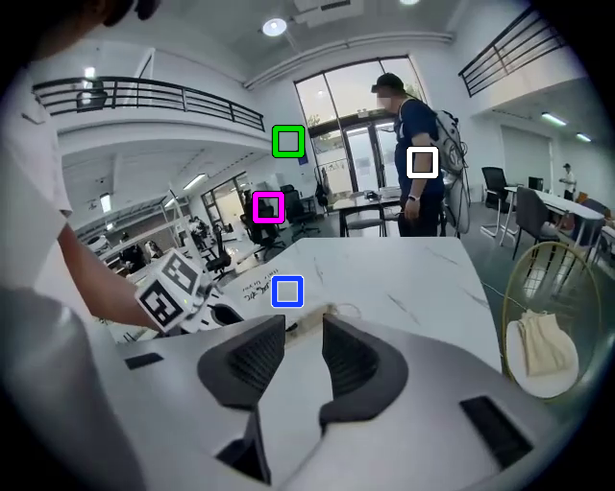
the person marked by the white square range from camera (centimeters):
60
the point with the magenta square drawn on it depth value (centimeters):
217
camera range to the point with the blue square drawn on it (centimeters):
32
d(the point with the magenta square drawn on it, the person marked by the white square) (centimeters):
198
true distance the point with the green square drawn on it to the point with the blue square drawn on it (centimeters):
487
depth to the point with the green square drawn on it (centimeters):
394
